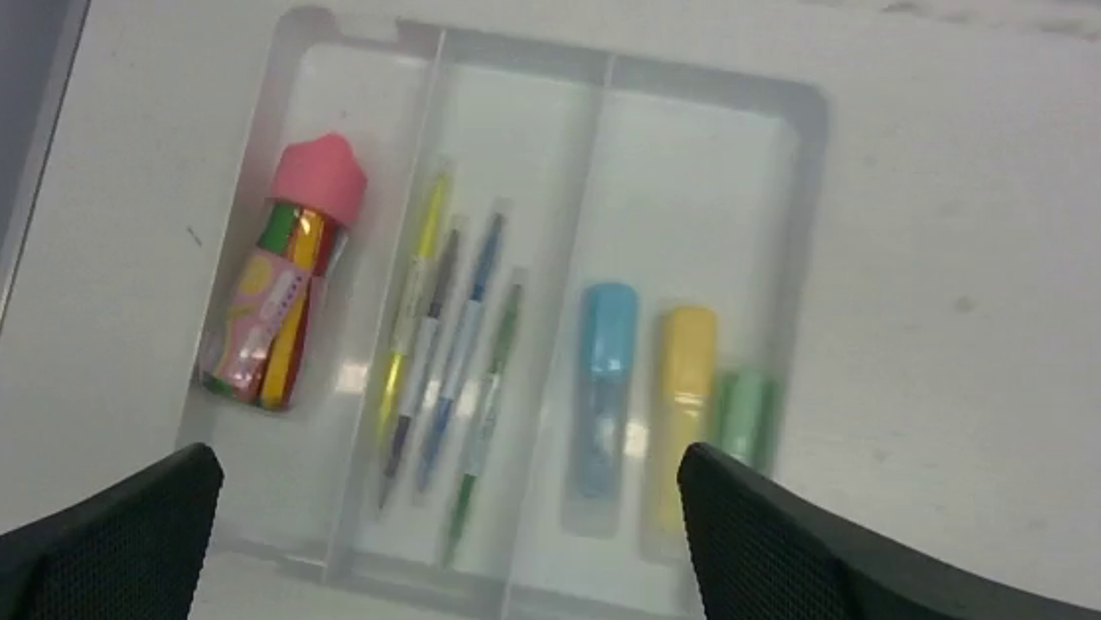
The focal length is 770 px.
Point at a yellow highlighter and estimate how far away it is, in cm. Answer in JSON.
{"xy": [685, 403], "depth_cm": 36.6}
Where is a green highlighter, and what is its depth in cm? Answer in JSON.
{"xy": [744, 419], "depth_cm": 36.0}
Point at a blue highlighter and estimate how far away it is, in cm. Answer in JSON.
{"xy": [604, 393], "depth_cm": 37.6}
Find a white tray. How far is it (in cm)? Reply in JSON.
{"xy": [707, 83], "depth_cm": 39.9}
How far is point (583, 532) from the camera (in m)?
0.374
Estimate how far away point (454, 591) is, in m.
0.374
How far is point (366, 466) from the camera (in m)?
0.383
